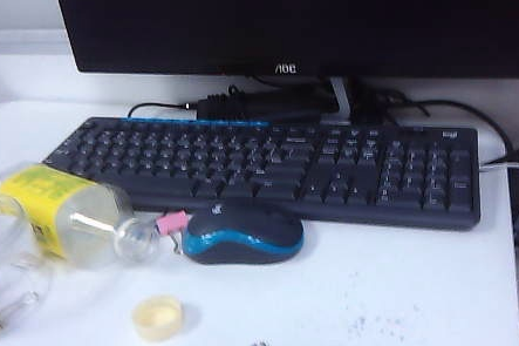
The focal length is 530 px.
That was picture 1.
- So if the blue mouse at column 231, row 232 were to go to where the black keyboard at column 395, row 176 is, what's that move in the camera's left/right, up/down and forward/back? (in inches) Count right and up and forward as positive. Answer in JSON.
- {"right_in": 5.4, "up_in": 1.6, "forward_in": 2.5}
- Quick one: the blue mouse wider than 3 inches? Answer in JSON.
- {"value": false}
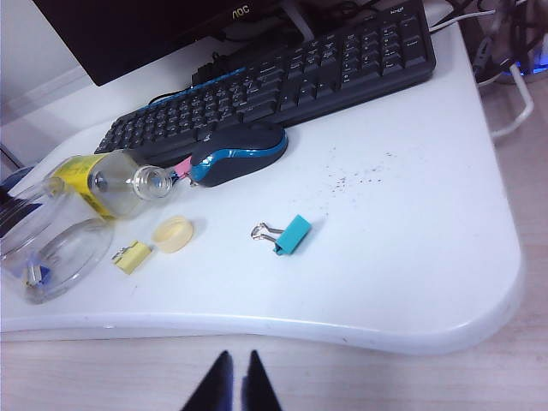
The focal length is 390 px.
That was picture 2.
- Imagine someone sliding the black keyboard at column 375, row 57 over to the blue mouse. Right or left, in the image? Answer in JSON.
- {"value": "left"}
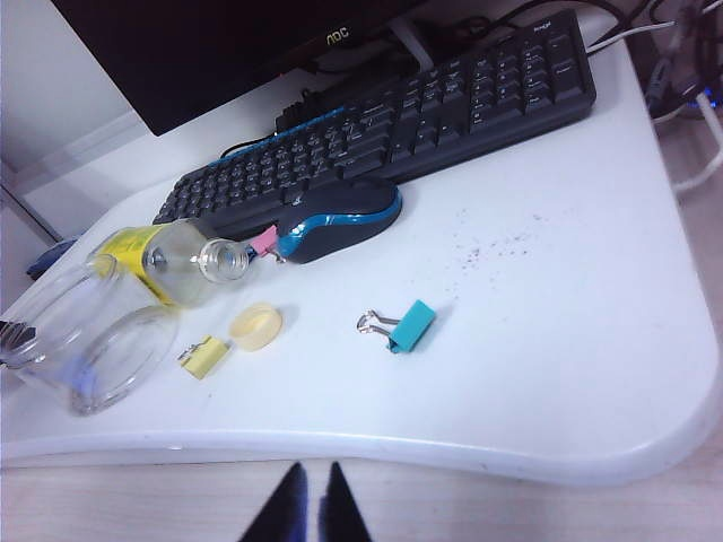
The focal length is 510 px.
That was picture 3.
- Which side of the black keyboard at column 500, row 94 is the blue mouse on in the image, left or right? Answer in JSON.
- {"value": "left"}
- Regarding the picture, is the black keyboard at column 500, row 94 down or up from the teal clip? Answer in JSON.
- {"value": "up"}
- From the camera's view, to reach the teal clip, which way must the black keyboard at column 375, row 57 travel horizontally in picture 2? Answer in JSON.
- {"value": "left"}
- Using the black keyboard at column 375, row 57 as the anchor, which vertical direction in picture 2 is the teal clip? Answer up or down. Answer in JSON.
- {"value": "down"}
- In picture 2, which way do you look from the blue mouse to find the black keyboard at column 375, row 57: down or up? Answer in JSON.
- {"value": "up"}
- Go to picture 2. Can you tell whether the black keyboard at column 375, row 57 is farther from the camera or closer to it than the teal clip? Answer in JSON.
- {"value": "farther"}
